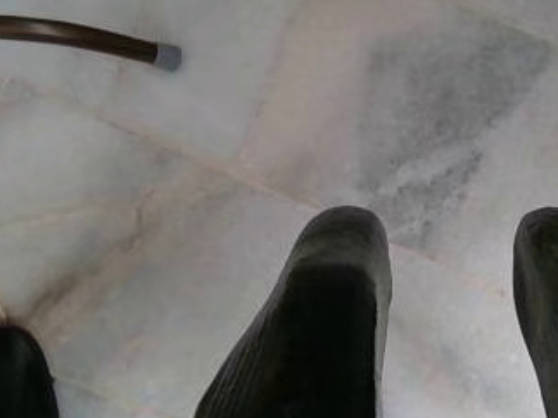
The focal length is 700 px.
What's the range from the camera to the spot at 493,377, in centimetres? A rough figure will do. The distance between the lens and the spot at 493,377 is 63 centimetres.
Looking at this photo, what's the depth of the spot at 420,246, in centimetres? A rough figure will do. From the lens, the spot at 420,246 is about 65 centimetres away.
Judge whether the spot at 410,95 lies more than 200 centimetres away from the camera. No.
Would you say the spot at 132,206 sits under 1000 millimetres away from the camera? Yes.
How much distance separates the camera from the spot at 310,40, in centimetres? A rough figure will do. Seen from the camera, the spot at 310,40 lies at a depth of 70 centimetres.
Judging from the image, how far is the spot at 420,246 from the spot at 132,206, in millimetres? In the real scene, the spot at 420,246 and the spot at 132,206 are separated by 283 millimetres, point to point.
